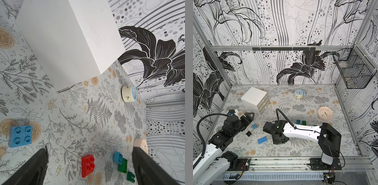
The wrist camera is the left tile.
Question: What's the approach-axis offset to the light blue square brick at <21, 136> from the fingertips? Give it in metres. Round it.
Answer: about 0.07 m

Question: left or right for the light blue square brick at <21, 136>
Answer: left

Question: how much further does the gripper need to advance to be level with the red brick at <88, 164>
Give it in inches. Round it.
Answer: about 4 in

